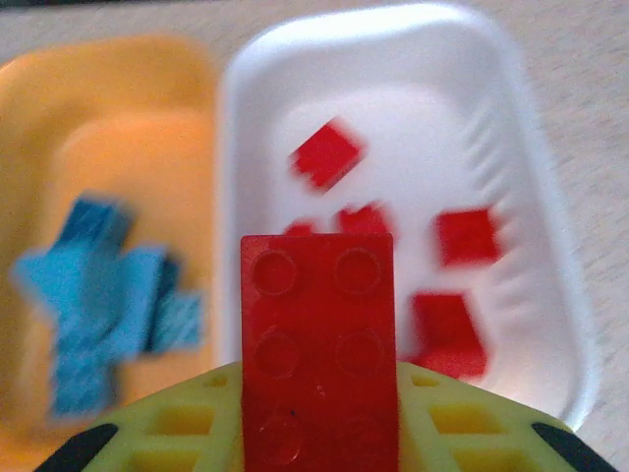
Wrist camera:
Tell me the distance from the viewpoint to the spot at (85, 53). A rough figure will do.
About 244 mm.
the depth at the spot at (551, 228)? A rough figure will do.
About 179 mm.
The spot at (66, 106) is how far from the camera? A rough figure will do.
About 273 mm.
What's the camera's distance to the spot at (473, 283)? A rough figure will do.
About 238 mm.
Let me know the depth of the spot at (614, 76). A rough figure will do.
About 270 mm.
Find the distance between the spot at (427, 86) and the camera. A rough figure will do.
About 269 mm.
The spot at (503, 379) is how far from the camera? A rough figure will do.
About 221 mm.
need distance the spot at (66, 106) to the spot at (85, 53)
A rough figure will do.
About 49 mm.
